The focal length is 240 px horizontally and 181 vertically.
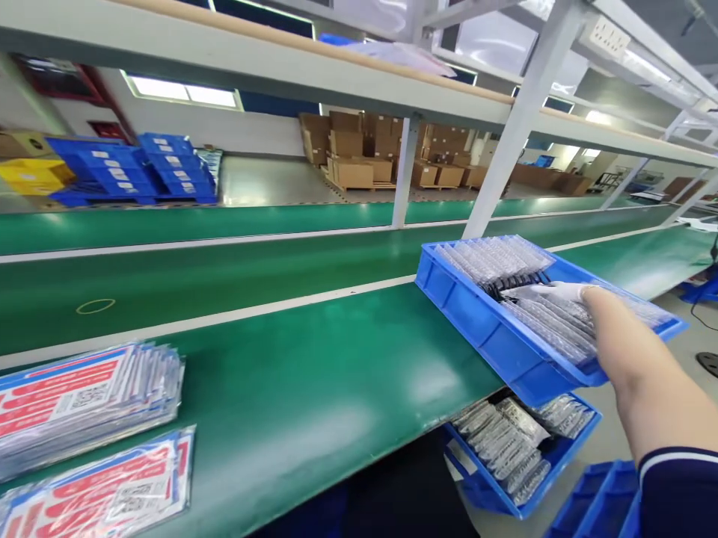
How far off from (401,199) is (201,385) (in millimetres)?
904

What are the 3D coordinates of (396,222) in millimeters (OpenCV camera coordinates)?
(174, -269, 1035)

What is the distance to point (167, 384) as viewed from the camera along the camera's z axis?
1.378ft

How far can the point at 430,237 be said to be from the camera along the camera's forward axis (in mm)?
1150

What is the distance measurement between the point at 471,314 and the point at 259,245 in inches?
30.76

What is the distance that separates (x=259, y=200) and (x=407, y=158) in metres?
2.592

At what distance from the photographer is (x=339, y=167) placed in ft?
11.707

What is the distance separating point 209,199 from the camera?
3.174 m

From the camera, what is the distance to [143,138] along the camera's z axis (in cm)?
263.7

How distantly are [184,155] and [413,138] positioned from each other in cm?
272.9

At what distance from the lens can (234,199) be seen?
11.173ft

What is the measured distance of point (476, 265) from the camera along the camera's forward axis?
49.7 cm

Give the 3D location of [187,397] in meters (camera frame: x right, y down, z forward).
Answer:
(-0.309, 0.321, 0.534)

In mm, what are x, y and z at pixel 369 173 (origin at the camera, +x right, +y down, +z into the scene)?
(187, -1842, 3515)

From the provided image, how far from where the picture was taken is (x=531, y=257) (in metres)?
0.544

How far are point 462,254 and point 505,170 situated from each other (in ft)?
0.893

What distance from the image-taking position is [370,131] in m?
4.552

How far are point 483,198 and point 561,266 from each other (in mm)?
318
